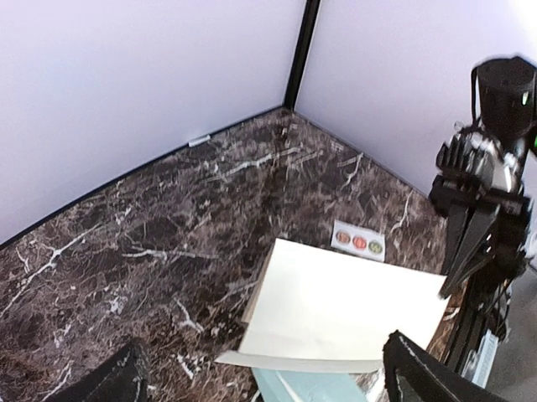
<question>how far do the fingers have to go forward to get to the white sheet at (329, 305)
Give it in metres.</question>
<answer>0.070</answer>
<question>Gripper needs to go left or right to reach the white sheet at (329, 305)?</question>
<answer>right</answer>
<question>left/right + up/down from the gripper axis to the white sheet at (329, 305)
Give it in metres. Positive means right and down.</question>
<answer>(0.041, 0.045)</answer>
